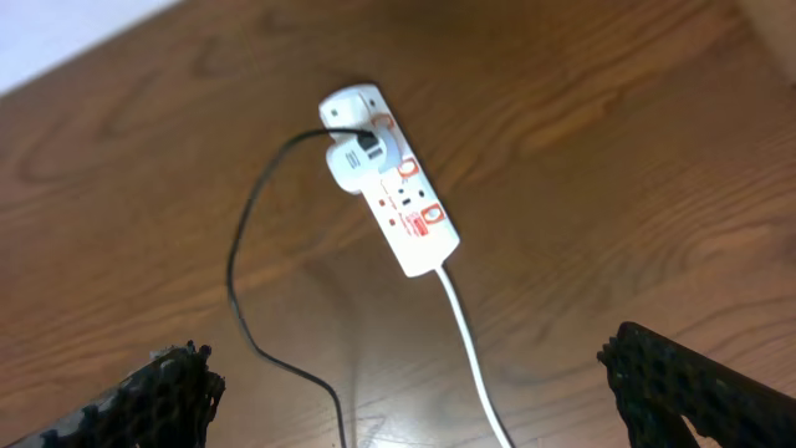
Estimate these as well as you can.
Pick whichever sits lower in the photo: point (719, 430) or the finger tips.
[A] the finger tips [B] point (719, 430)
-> B
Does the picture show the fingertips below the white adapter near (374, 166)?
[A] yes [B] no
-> A
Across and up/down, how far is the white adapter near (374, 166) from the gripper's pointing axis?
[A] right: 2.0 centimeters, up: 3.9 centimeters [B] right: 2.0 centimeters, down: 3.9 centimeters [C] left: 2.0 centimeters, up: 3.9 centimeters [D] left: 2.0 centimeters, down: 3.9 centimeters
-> D
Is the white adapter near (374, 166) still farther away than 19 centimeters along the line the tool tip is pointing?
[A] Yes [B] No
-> A
